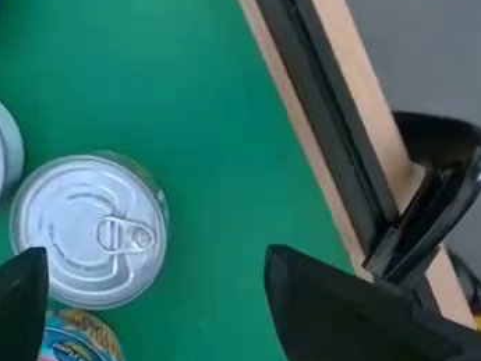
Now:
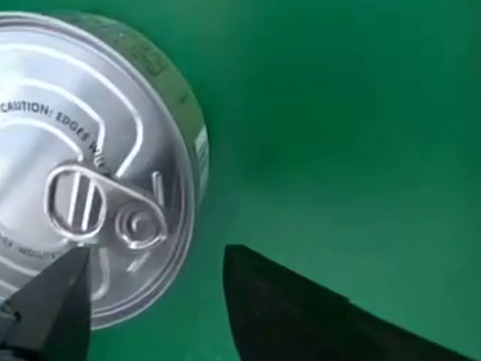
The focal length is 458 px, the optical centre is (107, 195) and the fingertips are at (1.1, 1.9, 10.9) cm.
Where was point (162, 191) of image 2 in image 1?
[148, 220]
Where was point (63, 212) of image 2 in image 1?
[104, 241]
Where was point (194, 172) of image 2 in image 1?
[161, 209]
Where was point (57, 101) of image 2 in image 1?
[95, 190]
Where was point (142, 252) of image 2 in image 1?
[145, 253]
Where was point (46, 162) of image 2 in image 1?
[93, 218]
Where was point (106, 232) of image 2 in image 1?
[127, 246]
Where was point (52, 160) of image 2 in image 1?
[95, 217]
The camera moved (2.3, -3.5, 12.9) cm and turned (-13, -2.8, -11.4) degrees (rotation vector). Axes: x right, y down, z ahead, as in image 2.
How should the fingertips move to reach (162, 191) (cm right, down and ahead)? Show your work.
Same point in image 1: (148, 220)
Lens distortion: small
Without the rotation = (148, 220) rotated by (13, 2.8, 11.4) degrees = (176, 126)
Disparity in y = 126 − 191 = -65 px
Pixels from centre = 126 − 195 = -69 px
Depth = (focal length × move down − pixels from centre × move ahead) ÷ disparity = (458 × (-3.5) − (-69) × 12.9) ÷ (-65) = (-1603 − (-890.1)) ÷ (-65) = -712.9 ÷ (-65) = 11.0 cm
Right of the camera = (x − centre x) × depth ÷ focal length = (162 − 107) × 11.0 ÷ 458 = 1.3 cm
Down from the camera = (y − centre y) × depth ÷ focal length = (191 − 195) × 11.0 ÷ 458 = -0.1 cm
From the fingertips = (right, down, depth) − fingertips = (1.3, -0.1, 11.0) − (1.1, 1.9, 10.9) = (0.2, -2.0, 0.1) cm
Would closing now pinch that exact spot? no
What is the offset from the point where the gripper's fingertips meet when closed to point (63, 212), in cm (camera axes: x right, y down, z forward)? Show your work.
Same point in image 1: (104, 241)
Lens distortion: small
Without the rotation = (104, 241) rotated by (13, 2.8, 11.4) degrees = (128, 138)
Disparity in y = 138 − 212 = -74 px
Pixels from centre = 138 − 195 = -57 px
Depth = (focal length × move down − pixels from centre × move ahead) ÷ disparity = (458 × (-3.5) − (-57) × 12.9) ÷ (-74) = (-1603 − (-735.3)) ÷ (-74) = -867.7 ÷ (-74) = 11.7 cm
Right of the camera = (x − centre x) × depth ÷ focal length = (63 − 107) × 11.7 ÷ 458 = -1.1 cm
Down from the camera = (y − centre y) × depth ÷ focal length = (212 − 195) × 11.7 ÷ 458 = 0.4 cm
From the fingertips = (right, down, depth) − fingertips = (-1.1, 0.4, 11.7) − (1.1, 1.9, 10.9) = (-2.2, -1.5, 0.8) cm
Would closing now pinch that exact spot? maybe
